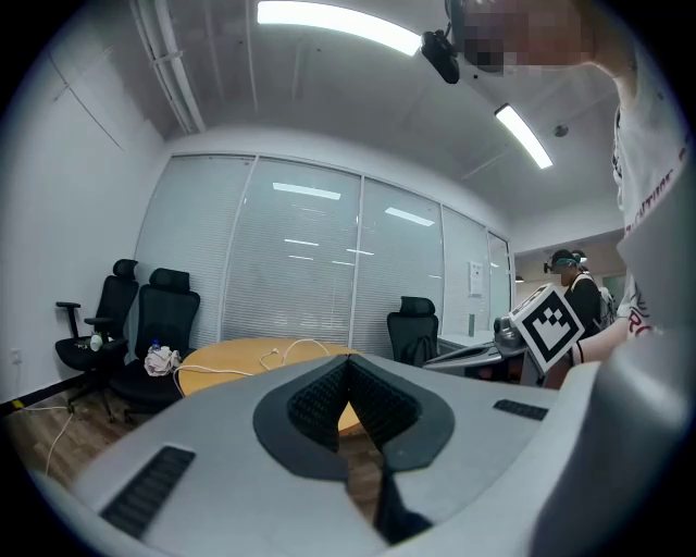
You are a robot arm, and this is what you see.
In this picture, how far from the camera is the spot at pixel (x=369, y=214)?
approx. 5.0 ft
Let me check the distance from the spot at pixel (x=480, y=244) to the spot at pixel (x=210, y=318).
approx. 10.9 ft
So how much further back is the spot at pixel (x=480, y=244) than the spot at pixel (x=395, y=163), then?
approx. 0.9 ft
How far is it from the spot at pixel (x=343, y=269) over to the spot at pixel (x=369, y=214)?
approx. 2.0 ft
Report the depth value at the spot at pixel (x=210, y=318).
approx. 3.5 ft
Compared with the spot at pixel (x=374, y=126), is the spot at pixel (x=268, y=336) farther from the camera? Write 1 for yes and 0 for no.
0
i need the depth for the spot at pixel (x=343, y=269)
approx. 4.6 ft
